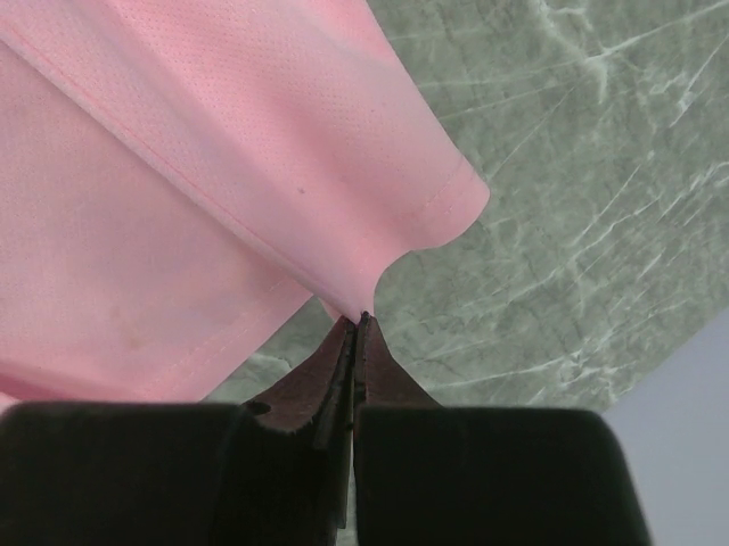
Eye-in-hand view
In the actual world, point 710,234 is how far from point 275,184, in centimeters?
~30 cm
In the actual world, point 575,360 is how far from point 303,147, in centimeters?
~23 cm
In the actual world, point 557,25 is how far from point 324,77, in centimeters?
~11 cm
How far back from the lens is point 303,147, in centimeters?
~15 cm
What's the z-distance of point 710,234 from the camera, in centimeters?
~30 cm
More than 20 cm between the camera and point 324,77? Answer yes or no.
no
